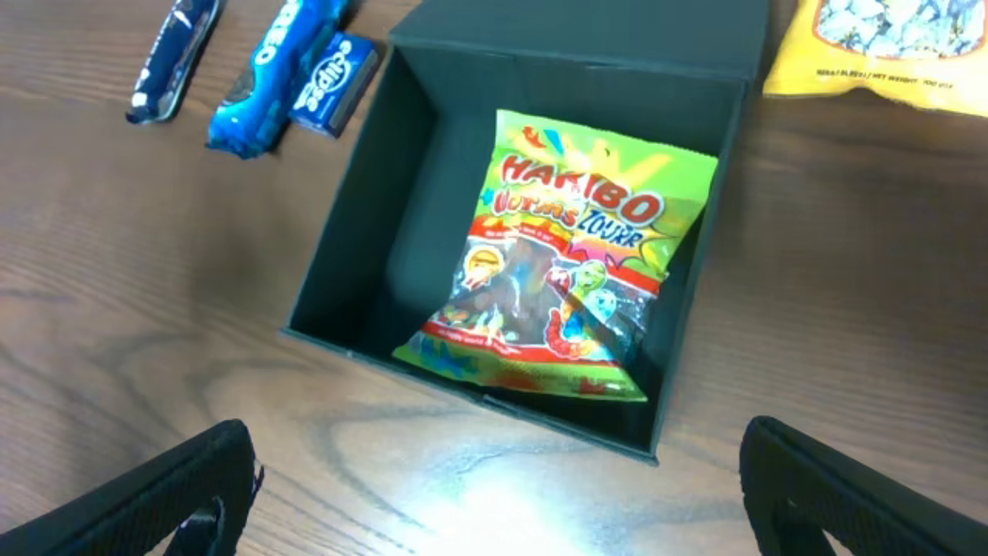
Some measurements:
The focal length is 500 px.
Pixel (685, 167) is 4.0cm above the table.
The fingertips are 21.0cm off the table.
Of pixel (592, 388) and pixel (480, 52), pixel (592, 388) is lower.
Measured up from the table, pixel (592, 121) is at 2.8cm.
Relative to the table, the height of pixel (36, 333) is 0.0cm.
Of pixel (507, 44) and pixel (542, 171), pixel (542, 171) is lower.
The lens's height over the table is 30.7cm.
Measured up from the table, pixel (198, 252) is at 0.0cm.
